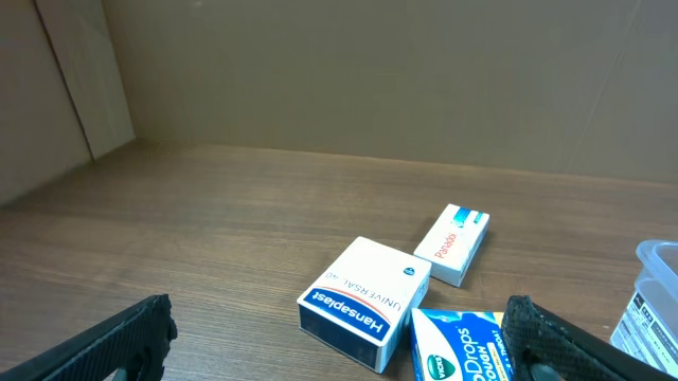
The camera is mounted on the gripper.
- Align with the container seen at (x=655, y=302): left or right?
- right
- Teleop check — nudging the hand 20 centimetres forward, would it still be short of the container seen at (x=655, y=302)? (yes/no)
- no
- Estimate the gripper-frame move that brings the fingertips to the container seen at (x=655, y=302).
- right: 20.9 centimetres, then down: 9.3 centimetres, then forward: 10.0 centimetres
